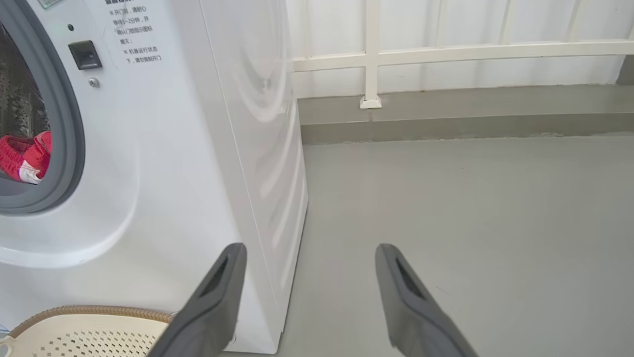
(1) how far away is the machine seen at (195, 159) from the camera in this shot
I need it in cm.
Solution: The camera is 29.8 cm from the machine seen at (195, 159).
(2) What is the Euclidean distance between the machine seen at (195, 159) and the white railing seen at (475, 51) (cm)?
Solution: Estimated: 106.7 cm.
(3) For this image, determine the depth of the white railing seen at (475, 51). I need it in cm.
Solution: Approximately 109.8 cm.
(4) What depth does the camera see pixel (382, 209) at (cm)?
Solution: About 81.6 cm from the camera.
